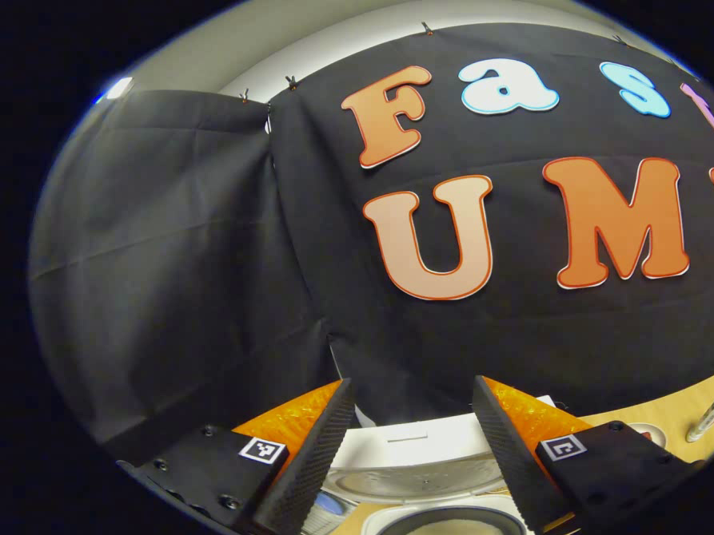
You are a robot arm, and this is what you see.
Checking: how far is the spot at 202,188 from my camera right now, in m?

Estimated at 0.588 meters.

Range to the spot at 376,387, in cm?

The depth is 82.2 centimeters.

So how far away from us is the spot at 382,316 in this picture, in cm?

Close to 74.6 centimeters.

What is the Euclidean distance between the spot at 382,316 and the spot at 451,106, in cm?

roughly 68.4 centimeters

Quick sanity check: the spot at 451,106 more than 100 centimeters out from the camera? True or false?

false

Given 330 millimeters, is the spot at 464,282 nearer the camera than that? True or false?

false

